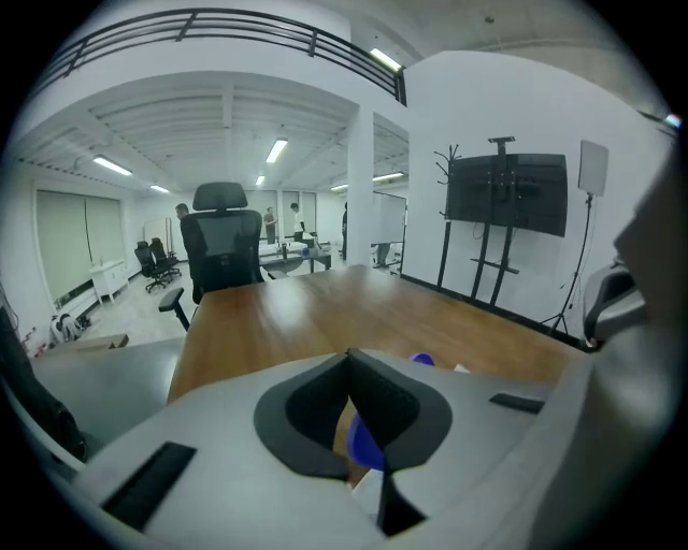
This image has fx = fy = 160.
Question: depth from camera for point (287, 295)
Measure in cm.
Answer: 40.9 cm

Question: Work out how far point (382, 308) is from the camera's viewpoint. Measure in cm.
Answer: 35.3 cm

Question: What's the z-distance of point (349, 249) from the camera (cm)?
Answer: 196.7 cm

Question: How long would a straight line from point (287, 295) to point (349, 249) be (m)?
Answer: 1.609 m

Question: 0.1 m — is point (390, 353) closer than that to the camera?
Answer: No

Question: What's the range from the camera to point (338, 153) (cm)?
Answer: 324.1 cm

